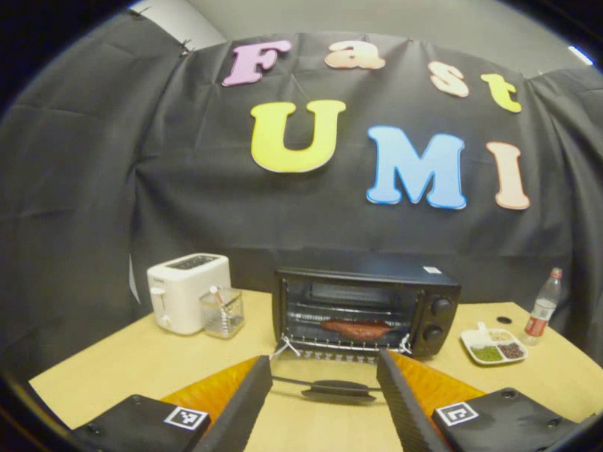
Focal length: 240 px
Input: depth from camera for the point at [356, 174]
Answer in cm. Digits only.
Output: 79.0
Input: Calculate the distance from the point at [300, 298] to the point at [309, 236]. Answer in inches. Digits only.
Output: 10.9
